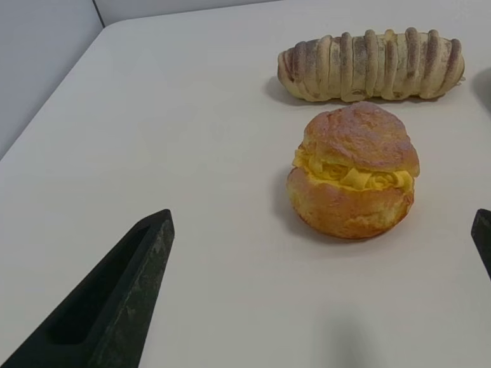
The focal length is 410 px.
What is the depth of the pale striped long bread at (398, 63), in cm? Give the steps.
Physical size ≈ 14.7 cm
Opposite edges: (278, 68), (464, 61)
Apparent size = √((464 − 278)² + (68 − 61)²) = 186 px
Distance from the camera = focal length × physical size / apparent size = 410 × 14.7 / 186 = 32.4 cm
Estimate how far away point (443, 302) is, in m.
0.200
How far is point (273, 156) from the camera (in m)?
0.303
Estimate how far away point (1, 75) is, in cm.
36.1
